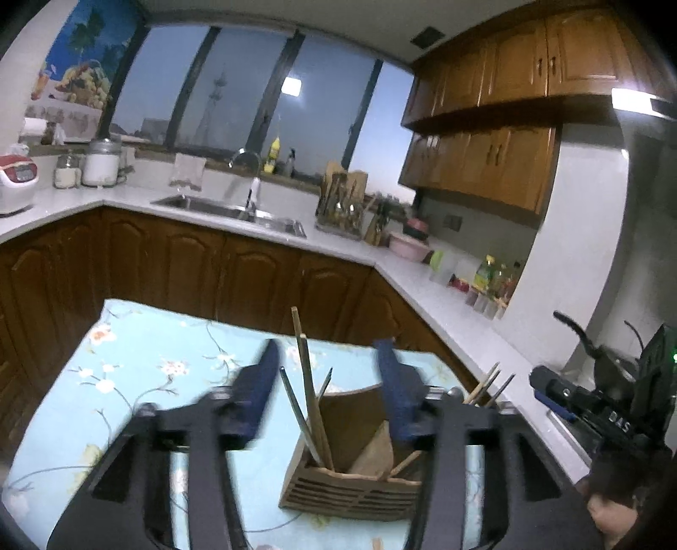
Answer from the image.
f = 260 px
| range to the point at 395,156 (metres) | 1.76 |
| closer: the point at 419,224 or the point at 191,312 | point at 191,312 |
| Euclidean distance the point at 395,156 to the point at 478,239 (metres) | 0.91 |
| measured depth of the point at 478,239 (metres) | 1.28 |
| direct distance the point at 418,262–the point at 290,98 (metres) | 1.44 |
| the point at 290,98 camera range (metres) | 1.52 |
